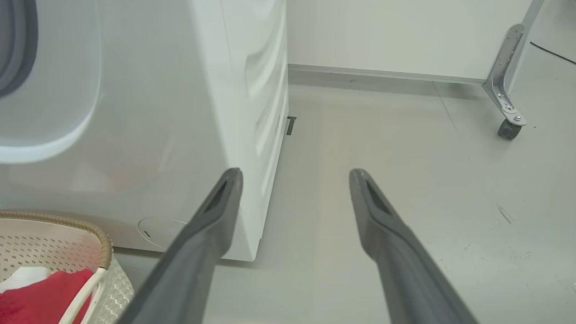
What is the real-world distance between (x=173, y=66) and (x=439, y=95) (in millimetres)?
822

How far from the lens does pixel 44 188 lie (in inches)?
12.90

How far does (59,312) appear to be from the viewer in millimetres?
316

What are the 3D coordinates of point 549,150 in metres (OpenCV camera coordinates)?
(0.612, -0.027, 0.634)

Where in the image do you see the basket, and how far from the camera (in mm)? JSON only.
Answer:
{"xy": [39, 230], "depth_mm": 350}

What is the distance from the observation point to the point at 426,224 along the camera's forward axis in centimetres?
49.9

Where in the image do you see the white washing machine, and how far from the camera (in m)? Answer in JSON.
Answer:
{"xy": [163, 90], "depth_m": 0.211}

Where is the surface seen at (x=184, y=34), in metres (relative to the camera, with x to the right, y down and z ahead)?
(-0.069, -0.085, 0.178)

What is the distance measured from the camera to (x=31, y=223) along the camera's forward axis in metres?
0.346

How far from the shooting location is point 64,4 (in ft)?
0.614

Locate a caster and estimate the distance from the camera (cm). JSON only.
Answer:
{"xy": [508, 129], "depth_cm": 65.2}

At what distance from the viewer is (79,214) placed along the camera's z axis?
1.186ft

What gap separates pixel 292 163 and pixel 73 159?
39.9 cm

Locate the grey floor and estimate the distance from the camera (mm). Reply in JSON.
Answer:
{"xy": [486, 230], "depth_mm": 492}

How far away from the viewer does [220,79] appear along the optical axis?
0.725 feet

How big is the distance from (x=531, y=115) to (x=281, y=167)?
2.310 feet

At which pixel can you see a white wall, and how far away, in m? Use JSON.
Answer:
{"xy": [402, 6], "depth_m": 0.625}

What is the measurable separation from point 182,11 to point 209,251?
158 mm

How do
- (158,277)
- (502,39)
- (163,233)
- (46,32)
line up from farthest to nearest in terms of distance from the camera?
1. (502,39)
2. (163,233)
3. (46,32)
4. (158,277)

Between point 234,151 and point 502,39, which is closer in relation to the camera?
point 234,151

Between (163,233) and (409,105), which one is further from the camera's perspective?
(409,105)

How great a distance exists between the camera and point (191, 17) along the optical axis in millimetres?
172
